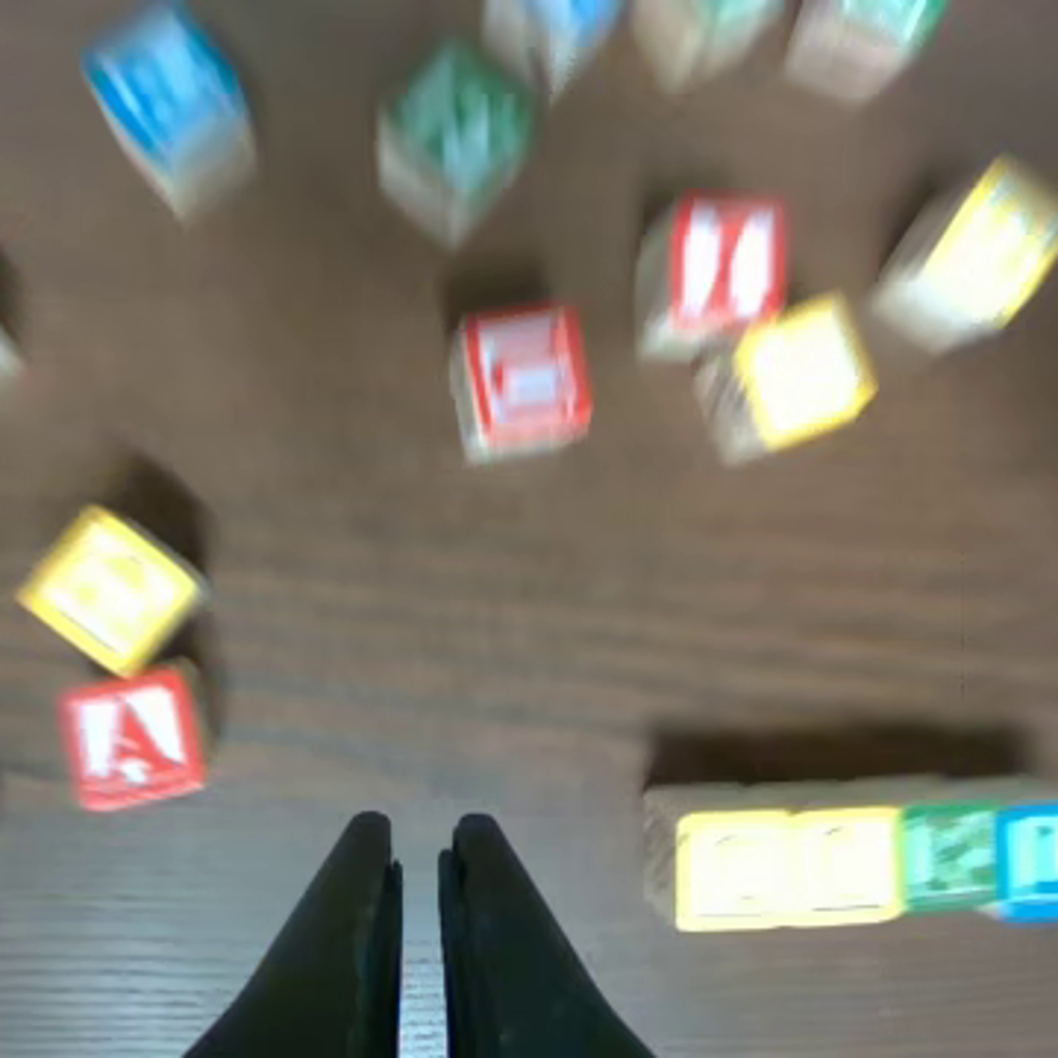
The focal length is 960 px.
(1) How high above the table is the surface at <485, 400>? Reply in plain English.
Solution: It's 0.030 m up.
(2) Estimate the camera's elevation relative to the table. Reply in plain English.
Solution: It's 0.272 m up.
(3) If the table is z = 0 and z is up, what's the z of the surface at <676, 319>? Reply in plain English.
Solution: Its height is 0.027 m.
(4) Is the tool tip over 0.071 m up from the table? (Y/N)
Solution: Y
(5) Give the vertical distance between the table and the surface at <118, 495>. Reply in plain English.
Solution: Its height is 0.000 m.
